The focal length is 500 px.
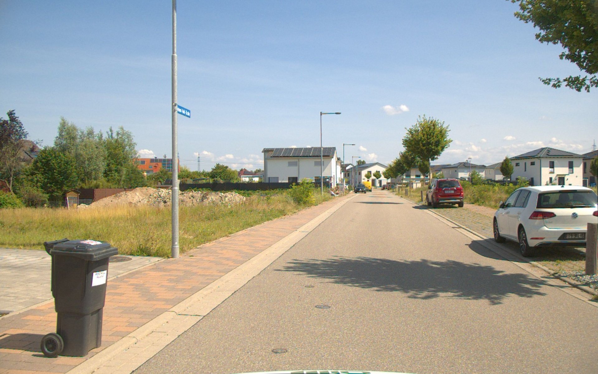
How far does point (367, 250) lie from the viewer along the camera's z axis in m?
11.8

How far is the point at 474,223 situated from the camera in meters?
18.9

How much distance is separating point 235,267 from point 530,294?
480 cm

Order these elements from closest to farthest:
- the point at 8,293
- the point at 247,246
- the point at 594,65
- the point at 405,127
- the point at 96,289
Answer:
the point at 96,289 < the point at 8,293 < the point at 594,65 < the point at 247,246 < the point at 405,127

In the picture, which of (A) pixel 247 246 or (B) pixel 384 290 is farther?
(A) pixel 247 246

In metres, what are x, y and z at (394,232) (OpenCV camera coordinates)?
(2.88, 1.46, 15.94)

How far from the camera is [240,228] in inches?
620

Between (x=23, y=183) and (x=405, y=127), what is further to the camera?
(x=23, y=183)

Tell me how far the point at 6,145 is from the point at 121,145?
2730cm

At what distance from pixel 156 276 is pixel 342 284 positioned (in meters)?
2.96

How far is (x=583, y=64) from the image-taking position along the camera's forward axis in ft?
25.4

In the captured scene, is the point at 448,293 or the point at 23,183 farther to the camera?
the point at 23,183

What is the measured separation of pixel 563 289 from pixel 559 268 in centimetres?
173

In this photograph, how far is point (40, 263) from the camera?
8815 mm

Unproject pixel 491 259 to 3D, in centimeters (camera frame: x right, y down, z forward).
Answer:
(393, 152, 1055)

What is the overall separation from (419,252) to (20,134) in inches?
1827

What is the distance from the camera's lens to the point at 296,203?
29043 millimetres

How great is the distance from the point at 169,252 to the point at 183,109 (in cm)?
278

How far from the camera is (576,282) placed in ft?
26.7

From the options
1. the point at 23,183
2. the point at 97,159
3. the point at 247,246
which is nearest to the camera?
the point at 247,246

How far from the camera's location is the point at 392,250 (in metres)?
11.6

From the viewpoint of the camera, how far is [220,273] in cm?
839

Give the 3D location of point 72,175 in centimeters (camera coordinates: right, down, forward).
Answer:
(-2395, -84, 5203)
